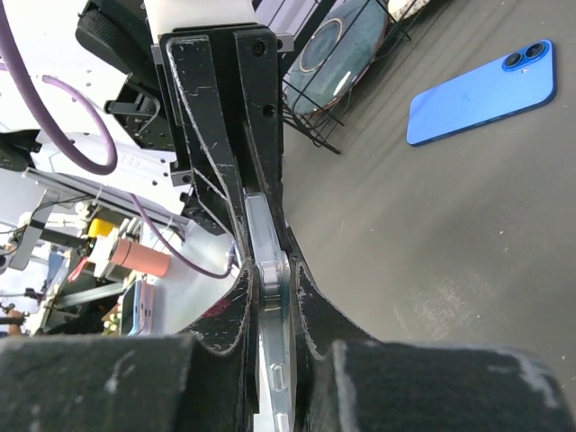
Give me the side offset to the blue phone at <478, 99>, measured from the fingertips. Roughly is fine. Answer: Close to 20 cm to the right.
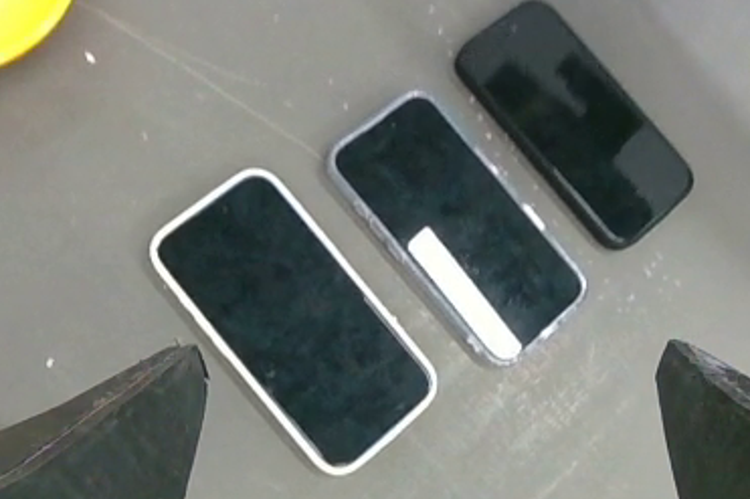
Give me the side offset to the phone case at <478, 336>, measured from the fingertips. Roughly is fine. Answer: Close to 3 cm to the right.
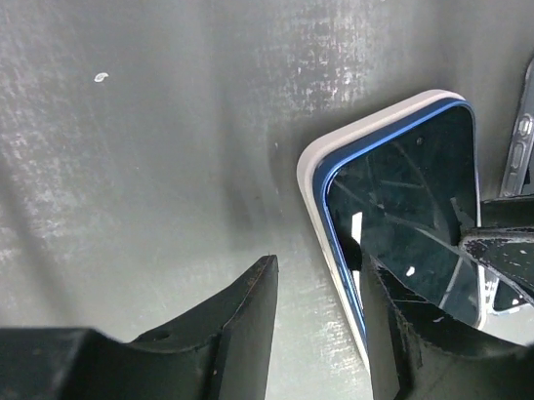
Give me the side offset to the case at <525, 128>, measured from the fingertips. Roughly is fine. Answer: Close to 9 cm to the right.
